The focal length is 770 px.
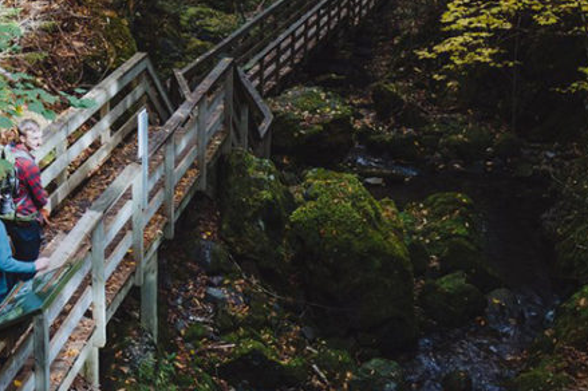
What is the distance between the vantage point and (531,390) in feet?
33.1

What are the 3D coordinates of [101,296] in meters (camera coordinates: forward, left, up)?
(7.02, 1.79, -0.93)

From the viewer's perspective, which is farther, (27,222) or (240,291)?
(240,291)

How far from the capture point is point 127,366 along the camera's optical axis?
8018mm

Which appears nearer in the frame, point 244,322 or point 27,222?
point 27,222

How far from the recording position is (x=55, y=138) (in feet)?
27.2

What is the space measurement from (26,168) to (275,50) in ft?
38.4

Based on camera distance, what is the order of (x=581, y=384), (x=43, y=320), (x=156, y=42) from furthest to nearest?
(x=156, y=42) > (x=581, y=384) > (x=43, y=320)

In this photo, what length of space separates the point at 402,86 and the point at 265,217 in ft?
31.8

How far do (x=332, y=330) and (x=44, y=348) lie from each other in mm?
5851

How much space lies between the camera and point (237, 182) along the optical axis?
36.4 feet

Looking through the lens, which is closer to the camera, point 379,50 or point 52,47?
point 52,47

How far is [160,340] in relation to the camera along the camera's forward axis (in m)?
8.86

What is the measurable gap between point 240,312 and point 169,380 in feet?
6.27

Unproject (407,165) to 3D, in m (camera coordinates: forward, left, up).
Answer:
(17.19, -2.46, 0.68)

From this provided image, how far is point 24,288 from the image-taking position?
5836 millimetres

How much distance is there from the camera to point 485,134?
1755 cm

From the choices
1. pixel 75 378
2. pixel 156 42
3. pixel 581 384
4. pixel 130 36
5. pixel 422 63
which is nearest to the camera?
pixel 75 378

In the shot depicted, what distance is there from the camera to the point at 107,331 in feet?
27.0

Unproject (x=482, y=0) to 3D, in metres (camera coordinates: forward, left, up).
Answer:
(16.37, -3.91, 4.09)

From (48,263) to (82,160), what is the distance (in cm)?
429

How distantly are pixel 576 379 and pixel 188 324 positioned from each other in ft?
16.1

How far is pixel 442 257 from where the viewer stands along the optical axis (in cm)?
1289
